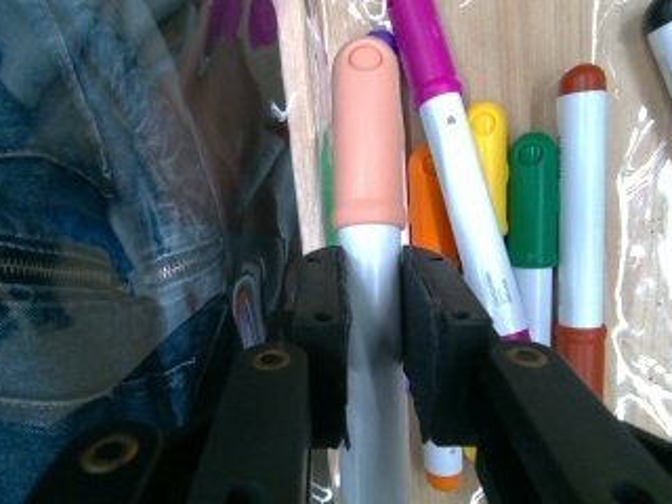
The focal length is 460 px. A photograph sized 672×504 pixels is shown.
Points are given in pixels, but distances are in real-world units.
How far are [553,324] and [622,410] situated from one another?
0.051 meters

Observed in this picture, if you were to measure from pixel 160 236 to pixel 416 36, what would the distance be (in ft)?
0.491

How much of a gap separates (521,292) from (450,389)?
0.323ft

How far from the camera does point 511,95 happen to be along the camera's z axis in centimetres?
16.8

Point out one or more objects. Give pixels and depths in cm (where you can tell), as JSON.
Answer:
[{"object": "pouch wall", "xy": [234, 158]}, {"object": "peach-capped marker", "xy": [368, 135], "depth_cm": 11.1}]

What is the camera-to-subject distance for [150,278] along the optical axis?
0.734 feet

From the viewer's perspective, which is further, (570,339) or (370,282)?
(570,339)

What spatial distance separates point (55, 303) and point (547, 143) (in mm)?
191

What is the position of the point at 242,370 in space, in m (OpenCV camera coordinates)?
(-0.014, 0.018, 0.068)

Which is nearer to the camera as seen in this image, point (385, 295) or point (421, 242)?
point (385, 295)

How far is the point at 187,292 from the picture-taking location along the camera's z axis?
0.234 meters

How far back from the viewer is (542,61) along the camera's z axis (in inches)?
6.47

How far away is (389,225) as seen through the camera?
107 millimetres

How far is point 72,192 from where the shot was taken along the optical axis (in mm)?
200

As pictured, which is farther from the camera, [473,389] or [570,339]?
[570,339]

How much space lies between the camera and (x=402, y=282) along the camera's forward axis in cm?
10.6

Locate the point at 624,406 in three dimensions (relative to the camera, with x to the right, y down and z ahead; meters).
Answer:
(0.112, 0.060, 0.178)

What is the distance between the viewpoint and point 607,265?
0.171 meters
